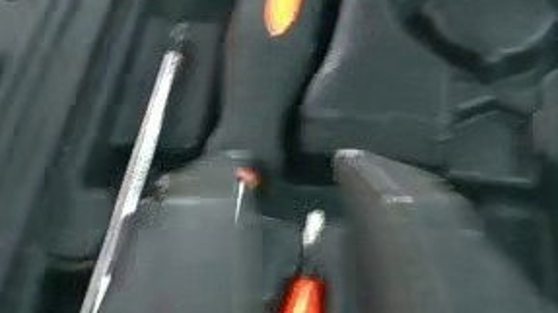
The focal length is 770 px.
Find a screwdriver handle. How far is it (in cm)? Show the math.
Location: (277, 20)
Opposite edges: (227, 38), (312, 65)
Size in the image = √((312 - 227)² + (65 - 38)²) = 89 px
Actual size ≈ 2.4 cm
Depth = focal length · actual size / size in the image = 770 · 2.4 / 89 = 20.8 cm
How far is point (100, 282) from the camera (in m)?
0.167
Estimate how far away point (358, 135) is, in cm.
18.7
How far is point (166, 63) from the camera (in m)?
0.206
